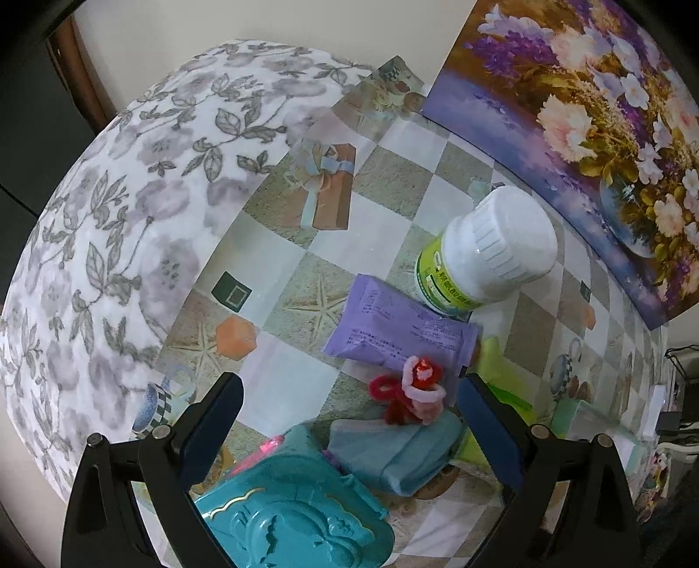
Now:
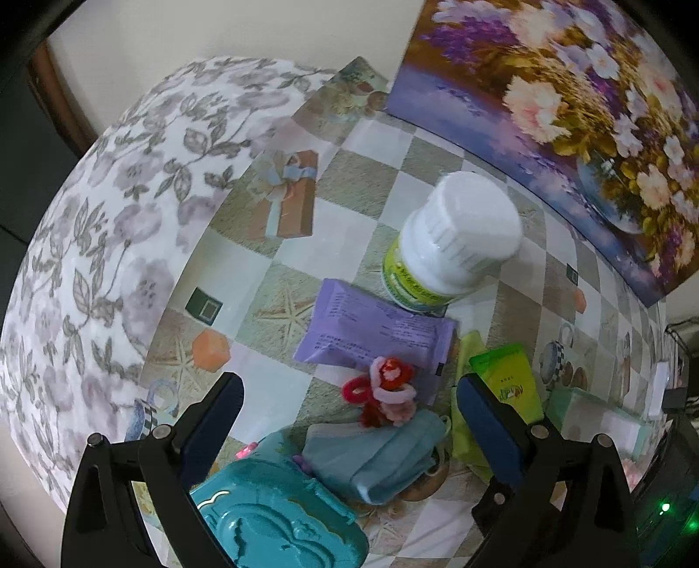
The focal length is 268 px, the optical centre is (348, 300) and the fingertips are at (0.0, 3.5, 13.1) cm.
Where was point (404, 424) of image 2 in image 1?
[431, 422]
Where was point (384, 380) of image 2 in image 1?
[416, 379]
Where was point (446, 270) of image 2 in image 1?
[487, 278]
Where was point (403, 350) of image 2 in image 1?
[432, 351]
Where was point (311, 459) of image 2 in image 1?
[338, 453]
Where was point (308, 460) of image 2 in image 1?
[335, 454]
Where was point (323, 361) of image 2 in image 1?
[353, 356]
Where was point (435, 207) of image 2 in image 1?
[485, 217]
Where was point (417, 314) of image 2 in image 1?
[445, 317]
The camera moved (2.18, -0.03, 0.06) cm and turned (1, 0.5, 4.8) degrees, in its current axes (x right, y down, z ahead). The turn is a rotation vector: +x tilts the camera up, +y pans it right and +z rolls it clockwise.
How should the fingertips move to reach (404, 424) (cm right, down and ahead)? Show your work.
In image 1: (431, 422)
Lens distortion: too large to triangulate
Depth ≈ 15.3 cm
Right of the camera ≈ 3.5 cm
Down from the camera ≈ 7.7 cm
From the fingertips = (right, down, depth) - fingertips = (3.5, 7.7, 15.3) - (0.0, 3.5, 13.1) = (3.5, 4.2, 2.2) cm
Between the fingers? no
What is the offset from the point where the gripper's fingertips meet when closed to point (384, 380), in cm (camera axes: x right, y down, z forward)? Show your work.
In image 1: (416, 379)
Lens distortion: too large to triangulate
Depth ≈ 14.9 cm
Right of the camera ≈ 2.1 cm
Down from the camera ≈ 4.6 cm
From the fingertips = (right, down, depth) - fingertips = (2.1, 4.6, 14.9) - (0.0, 3.5, 13.1) = (2.1, 1.1, 1.8) cm
Between the fingers? maybe
